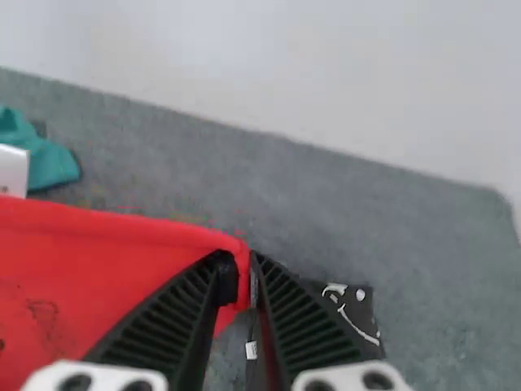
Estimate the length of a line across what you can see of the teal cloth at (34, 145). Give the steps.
True span ≈ 10.4 cm
Edge pixels: (14, 109), (57, 185)
Span in the image = √((57 − 14)² + (185 − 109)²) = 87 px
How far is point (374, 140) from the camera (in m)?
0.569
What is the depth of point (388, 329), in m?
0.427
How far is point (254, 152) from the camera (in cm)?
51.6
